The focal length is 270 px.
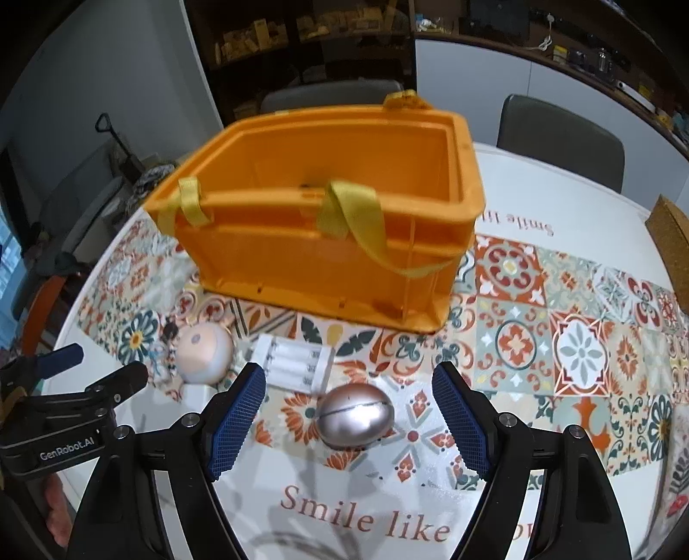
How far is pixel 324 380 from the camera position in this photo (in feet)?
0.728

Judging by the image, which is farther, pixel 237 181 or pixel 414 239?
pixel 237 181

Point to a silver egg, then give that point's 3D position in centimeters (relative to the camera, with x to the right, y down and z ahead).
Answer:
(355, 416), at (0.6, 9.1, 18.8)

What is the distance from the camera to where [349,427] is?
0.605 feet

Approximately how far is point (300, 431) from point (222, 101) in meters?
1.300

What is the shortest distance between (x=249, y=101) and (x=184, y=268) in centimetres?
112.9

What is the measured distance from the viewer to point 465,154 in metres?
0.164

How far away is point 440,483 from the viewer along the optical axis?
17.0 cm

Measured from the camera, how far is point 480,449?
2.56 inches

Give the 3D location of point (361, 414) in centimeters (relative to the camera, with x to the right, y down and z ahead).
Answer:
(1.0, 8.9, 18.8)

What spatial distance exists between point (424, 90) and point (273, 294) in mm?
837

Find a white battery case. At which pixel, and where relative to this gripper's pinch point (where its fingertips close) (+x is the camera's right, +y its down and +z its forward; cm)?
(297, 362), offset (-4.8, 2.5, 11.1)

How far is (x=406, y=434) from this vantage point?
0.199 meters

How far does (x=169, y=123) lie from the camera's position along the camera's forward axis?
3.895 feet

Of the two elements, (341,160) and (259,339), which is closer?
(259,339)

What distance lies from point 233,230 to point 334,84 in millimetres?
556

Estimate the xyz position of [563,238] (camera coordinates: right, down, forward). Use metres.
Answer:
(0.321, -0.087, 0.294)

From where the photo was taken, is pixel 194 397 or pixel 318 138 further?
pixel 318 138

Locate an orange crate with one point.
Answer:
(327, 241)

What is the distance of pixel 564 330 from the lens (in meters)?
0.223
